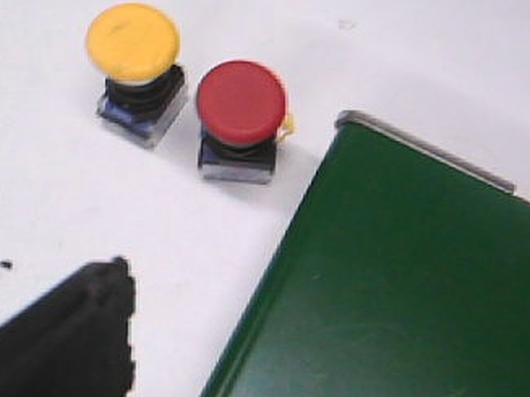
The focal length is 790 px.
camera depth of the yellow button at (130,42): 33.5 centimetres
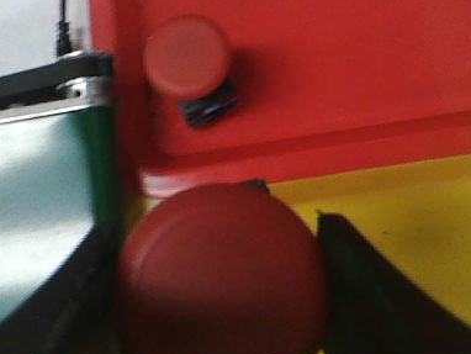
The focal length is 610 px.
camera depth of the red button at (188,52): 26.1 centimetres
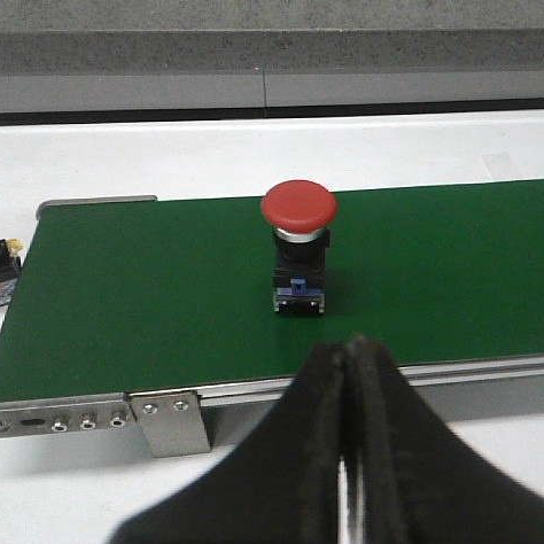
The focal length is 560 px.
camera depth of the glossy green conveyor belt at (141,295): 33.6 centimetres
